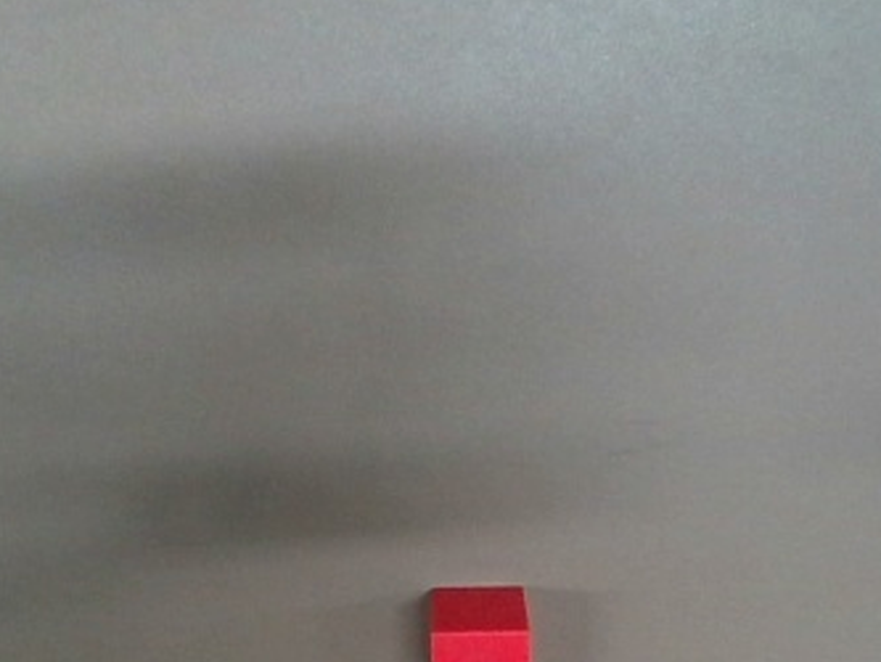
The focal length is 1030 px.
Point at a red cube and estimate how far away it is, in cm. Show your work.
Location: (477, 626)
Edges: (432, 652), (530, 652)
Size in the image = 530 - 432 = 98 px
Physical size ≈ 3.4 cm
Depth = focal length · physical size / size in the image = 1030 · 3.4 / 98 = 35.7 cm
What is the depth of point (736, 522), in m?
0.380
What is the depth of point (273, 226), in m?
0.343
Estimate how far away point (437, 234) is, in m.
0.344
